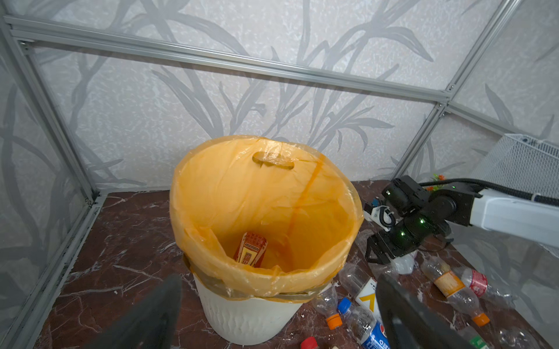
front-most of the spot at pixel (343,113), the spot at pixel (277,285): spot at pixel (277,285)
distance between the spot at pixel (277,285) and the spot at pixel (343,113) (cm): 62.9
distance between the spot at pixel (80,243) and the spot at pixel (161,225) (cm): 16.9
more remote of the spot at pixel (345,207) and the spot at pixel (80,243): spot at pixel (80,243)
